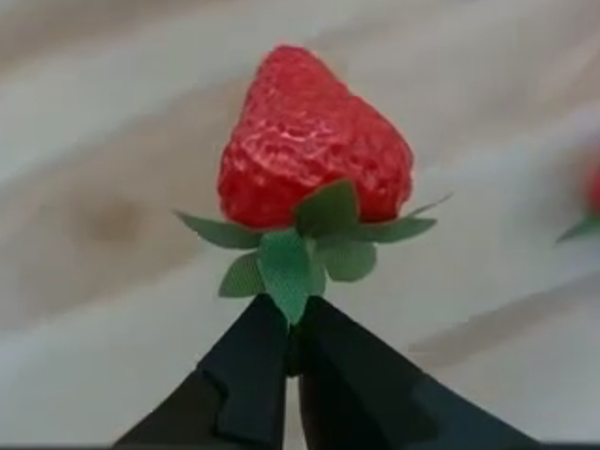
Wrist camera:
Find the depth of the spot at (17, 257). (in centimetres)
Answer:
22.0cm
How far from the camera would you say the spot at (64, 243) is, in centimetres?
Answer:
22.2cm
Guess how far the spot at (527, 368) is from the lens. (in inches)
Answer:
10.4in
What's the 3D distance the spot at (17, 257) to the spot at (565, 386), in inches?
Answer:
9.0in
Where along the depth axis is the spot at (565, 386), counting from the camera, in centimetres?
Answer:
27.0cm
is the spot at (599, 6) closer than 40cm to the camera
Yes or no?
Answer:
yes
